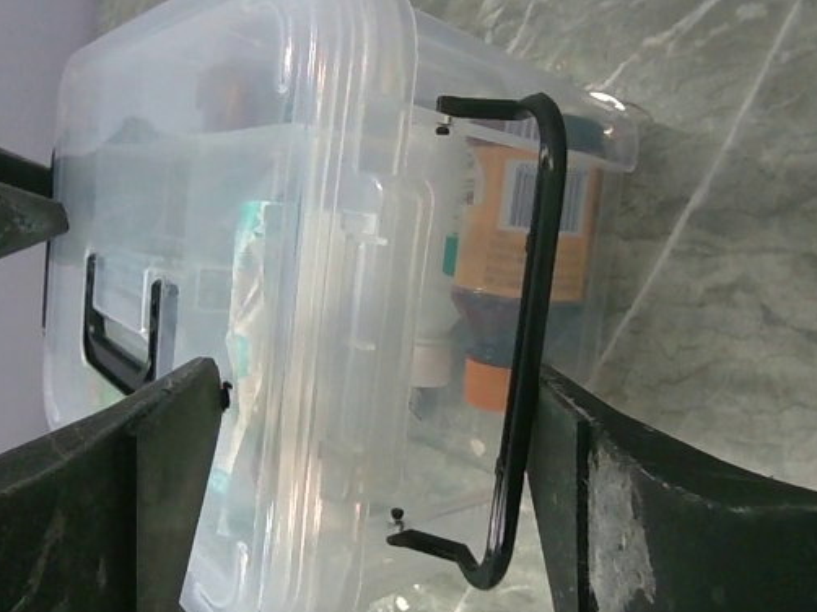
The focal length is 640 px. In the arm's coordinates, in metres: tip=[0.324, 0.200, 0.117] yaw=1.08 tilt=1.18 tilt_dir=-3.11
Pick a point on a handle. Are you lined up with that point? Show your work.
Handle: at (485, 573)
Where the gripper would land if lowered straight down: (381, 365)
Error right in the picture ≈ 0.020 m
Error up in the picture ≈ -0.045 m
Picture right, in the arm's axes = (cos(yaw), sin(yaw)) = (cos(1.08), sin(1.08)) = (0.471, 0.882)
Picture up, in the arm's axes = (-sin(yaw), cos(yaw)) = (-0.882, 0.471)
Move = error right × picture right + error up × picture up = 0.020 × (0.471, 0.882) + (-0.045) × (-0.882, 0.471) = (0.049, -0.004) m
Target = tip + move = (0.324, 0.200) + (0.049, -0.004) = (0.373, 0.196) m
Length of the move = √(0.049² + (-0.004)²) = 0.049 m
Lined up (within 0.02 m)? 0.049 ≥ 0.02, so no
